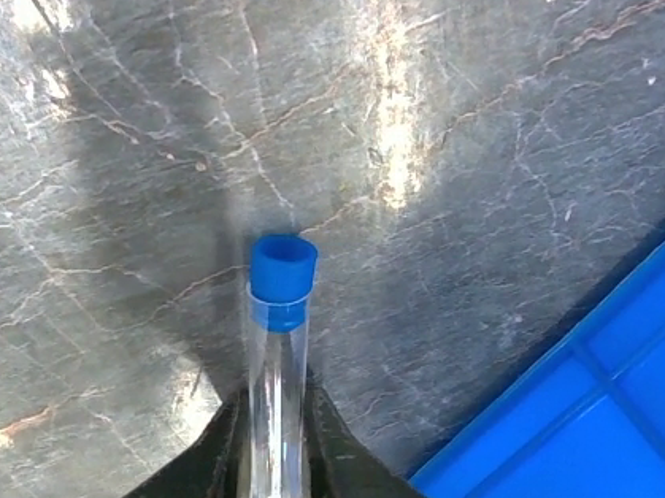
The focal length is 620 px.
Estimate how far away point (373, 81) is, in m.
0.110
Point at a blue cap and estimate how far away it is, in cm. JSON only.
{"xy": [283, 259], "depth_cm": 11.8}
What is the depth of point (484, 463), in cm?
15.4
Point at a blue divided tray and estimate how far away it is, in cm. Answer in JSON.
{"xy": [646, 424], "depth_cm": 12.5}
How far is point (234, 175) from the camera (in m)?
0.116
